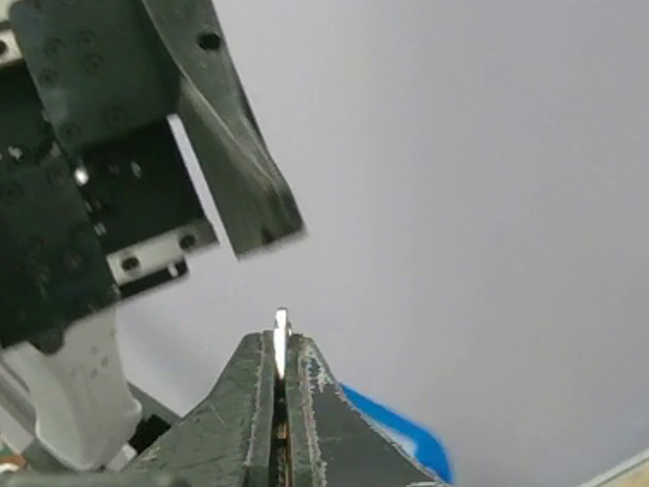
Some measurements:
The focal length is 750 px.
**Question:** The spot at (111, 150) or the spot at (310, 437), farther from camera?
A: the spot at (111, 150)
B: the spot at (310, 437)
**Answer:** A

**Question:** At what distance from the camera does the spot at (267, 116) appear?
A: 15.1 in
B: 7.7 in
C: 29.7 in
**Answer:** C

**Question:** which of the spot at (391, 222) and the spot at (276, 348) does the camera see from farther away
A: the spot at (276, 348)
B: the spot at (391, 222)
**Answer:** B

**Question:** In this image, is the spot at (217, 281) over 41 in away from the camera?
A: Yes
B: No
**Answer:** B

